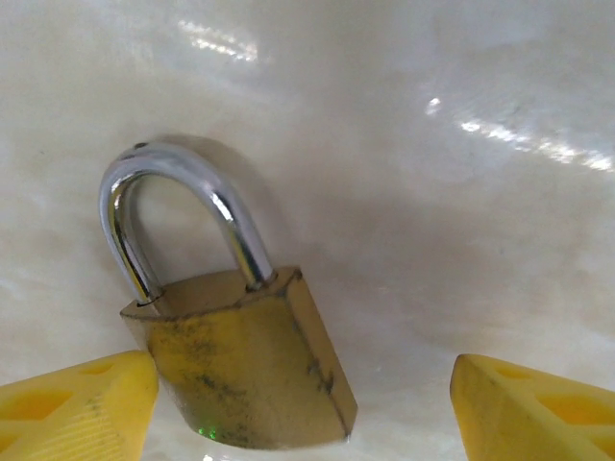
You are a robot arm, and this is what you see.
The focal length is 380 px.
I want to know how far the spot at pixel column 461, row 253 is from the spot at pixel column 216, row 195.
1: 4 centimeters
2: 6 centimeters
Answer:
2
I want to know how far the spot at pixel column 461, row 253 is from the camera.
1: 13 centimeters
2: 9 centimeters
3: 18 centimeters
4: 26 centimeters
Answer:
2
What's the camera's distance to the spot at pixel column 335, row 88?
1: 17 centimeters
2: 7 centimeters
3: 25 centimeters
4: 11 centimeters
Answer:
2
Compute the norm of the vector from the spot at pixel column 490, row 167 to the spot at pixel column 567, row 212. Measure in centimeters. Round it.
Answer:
2 centimeters.
